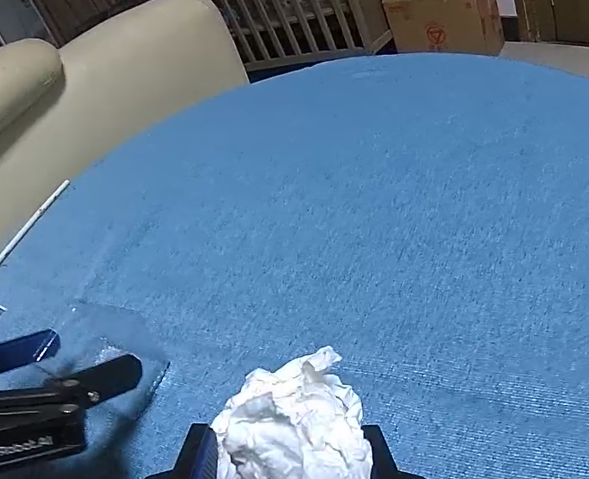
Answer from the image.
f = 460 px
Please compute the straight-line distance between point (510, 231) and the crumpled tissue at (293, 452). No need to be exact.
About 207 millimetres.
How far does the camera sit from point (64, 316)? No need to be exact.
350 millimetres.
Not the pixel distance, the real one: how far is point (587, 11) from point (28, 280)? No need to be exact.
~2518 millimetres
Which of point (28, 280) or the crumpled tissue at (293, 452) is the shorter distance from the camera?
The closer one is the crumpled tissue at (293, 452).
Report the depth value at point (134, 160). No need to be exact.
Roughly 565 millimetres.
